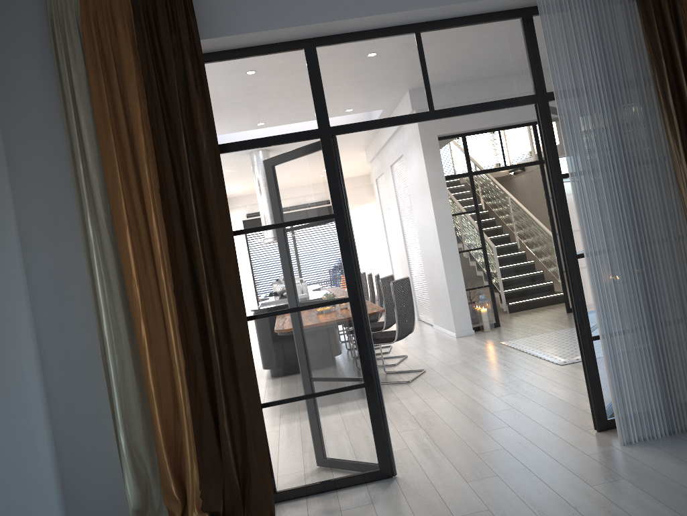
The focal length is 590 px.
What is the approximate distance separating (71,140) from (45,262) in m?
0.68

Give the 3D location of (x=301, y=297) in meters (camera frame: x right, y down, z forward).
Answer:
(-0.25, 0.33, 3.57)

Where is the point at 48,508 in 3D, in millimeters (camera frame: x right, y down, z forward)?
(-1489, 1344, 3003)

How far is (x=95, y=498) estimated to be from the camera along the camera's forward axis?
321cm

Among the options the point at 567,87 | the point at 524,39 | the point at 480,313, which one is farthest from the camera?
the point at 480,313

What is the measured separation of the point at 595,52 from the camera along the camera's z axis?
354 cm

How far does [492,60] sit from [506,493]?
2.53 m

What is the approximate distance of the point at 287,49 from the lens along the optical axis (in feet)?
11.8

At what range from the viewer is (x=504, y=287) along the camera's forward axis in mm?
9775

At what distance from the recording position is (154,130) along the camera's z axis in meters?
3.24

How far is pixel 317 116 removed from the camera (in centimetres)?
361

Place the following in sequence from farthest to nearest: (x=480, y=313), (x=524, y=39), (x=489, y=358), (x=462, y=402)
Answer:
(x=480, y=313) > (x=489, y=358) > (x=462, y=402) > (x=524, y=39)

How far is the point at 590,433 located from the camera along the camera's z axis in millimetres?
3725

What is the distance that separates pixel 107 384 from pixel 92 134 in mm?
1348

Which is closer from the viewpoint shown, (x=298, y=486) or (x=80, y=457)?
(x=80, y=457)

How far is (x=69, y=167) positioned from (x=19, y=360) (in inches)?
41.1

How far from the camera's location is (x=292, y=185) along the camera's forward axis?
11.8ft

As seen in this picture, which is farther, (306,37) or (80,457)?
(306,37)

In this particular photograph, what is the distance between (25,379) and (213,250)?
113cm

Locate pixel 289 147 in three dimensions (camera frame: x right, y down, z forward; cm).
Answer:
(-33, -57, 360)

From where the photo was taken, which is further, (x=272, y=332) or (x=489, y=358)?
(x=489, y=358)

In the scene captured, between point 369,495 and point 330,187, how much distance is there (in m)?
1.80

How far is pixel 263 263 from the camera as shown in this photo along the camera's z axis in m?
3.56
